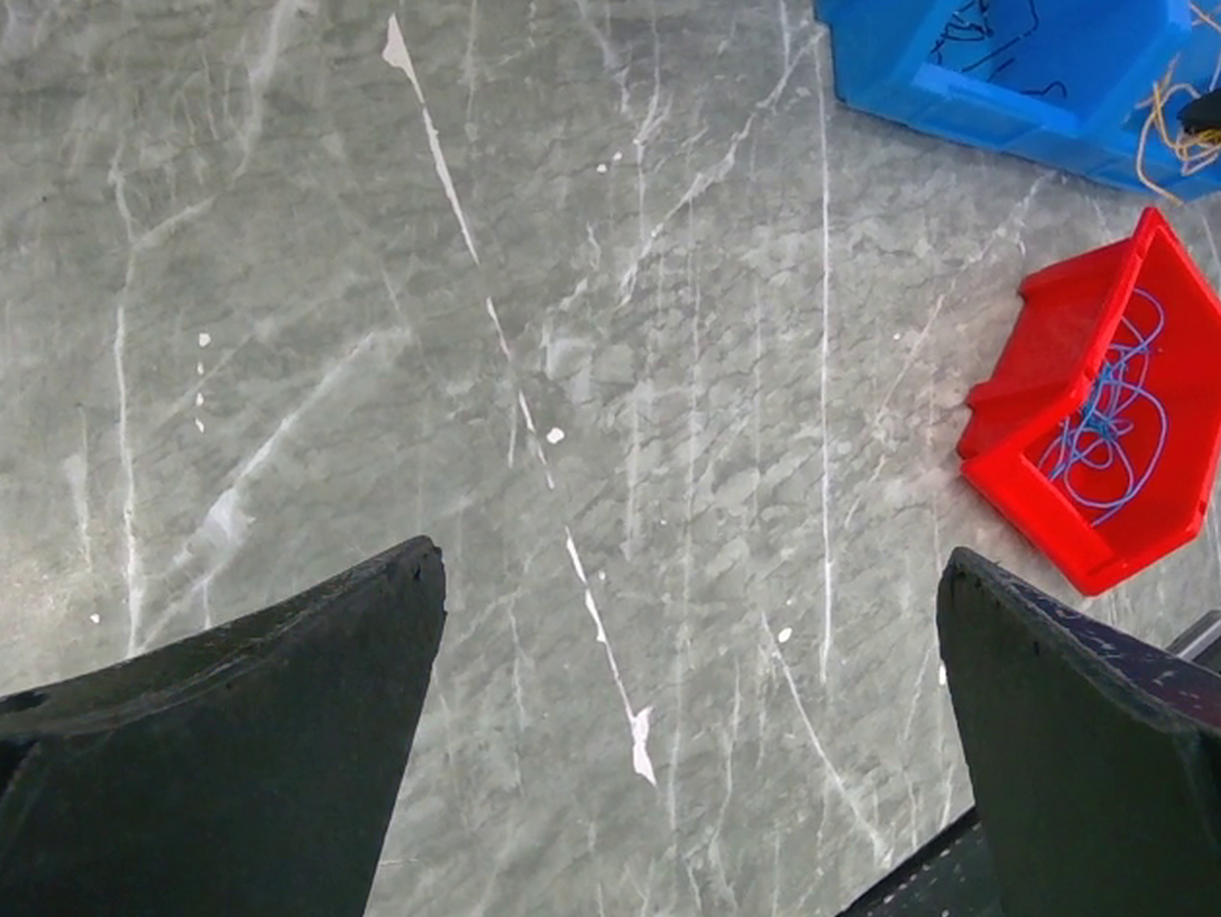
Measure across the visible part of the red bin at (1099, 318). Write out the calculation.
Real size: about 17.3 cm
Edges: (1021, 286), (1194, 534)
Size in pixels = sqrt((1194 - 1021)^2 + (534 - 286)^2) = 302 px
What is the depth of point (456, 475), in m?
0.32
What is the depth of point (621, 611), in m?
0.35
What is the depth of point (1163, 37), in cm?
42.6
